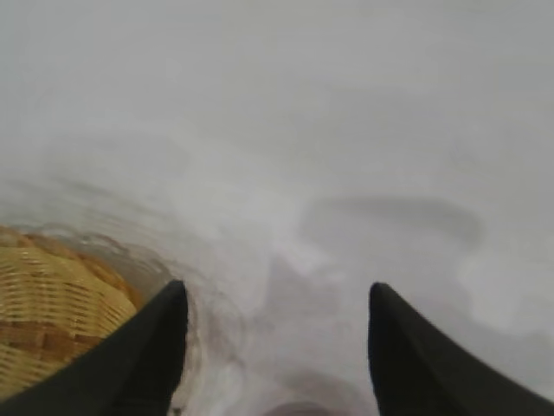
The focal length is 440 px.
Distance, the spot at [33, 101] to the spot at [125, 285] in centimetres? Round it. Format: JSON Answer: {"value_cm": 16}
Could you check if the spot at [33, 101] is closer to the camera than 60 cm? Format: JSON Answer: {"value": true}
how far away is the spot at [357, 310] from the camera in this shot
Use centimetres. Round it. Format: JSON Answer: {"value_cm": 22}
how far the spot at [405, 386] from the spot at [357, 310]
Use centimetres. Round it. Format: JSON Answer: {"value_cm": 13}
For the log: distance between the spot at [242, 44] and the spot at [437, 144] in centimetres? Round it. Format: JSON Answer: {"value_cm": 13}
